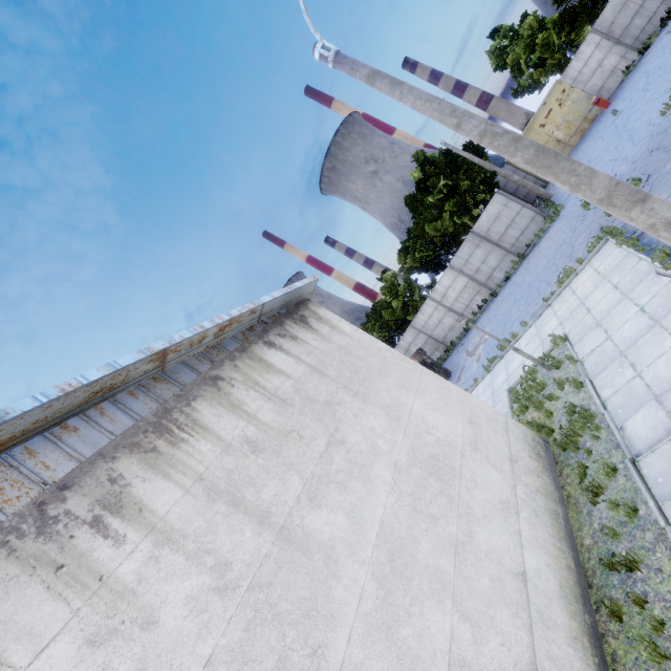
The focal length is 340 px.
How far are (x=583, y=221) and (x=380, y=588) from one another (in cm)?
1802

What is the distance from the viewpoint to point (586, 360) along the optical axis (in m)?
9.73

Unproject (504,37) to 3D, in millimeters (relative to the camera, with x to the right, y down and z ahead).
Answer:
(17569, -30950, 34812)

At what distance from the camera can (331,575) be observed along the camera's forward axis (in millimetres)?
4562

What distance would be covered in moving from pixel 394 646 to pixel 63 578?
391 centimetres

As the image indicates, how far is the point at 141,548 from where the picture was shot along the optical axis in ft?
13.0

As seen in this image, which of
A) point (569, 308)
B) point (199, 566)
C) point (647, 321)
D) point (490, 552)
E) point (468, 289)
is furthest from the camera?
point (468, 289)

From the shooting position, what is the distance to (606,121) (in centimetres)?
2159

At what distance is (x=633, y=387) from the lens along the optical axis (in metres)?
7.58

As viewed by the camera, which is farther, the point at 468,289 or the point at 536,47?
the point at 536,47

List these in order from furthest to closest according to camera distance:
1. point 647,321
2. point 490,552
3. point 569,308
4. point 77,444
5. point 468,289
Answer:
point 468,289, point 569,308, point 647,321, point 490,552, point 77,444

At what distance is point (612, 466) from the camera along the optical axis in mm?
6793

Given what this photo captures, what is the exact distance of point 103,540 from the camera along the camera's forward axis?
154 inches

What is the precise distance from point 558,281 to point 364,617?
14191mm

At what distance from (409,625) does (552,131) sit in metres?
32.9

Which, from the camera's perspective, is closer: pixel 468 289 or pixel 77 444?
pixel 77 444

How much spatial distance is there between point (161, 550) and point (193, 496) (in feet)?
2.36

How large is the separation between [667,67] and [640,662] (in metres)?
24.9

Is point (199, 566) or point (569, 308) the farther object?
point (569, 308)

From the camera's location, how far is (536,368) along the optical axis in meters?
11.8

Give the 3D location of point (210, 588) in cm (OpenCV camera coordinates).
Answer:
(-147, 298, 394)

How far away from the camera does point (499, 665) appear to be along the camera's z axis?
4512mm

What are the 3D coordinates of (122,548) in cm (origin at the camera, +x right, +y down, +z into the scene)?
(-249, 249, 391)
